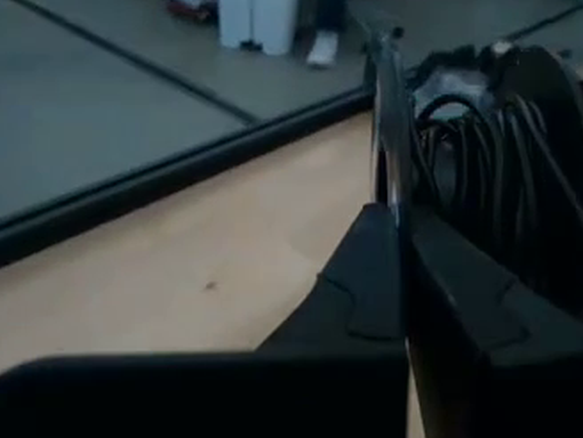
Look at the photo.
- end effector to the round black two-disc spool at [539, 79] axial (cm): 5.1
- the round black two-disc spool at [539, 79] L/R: right
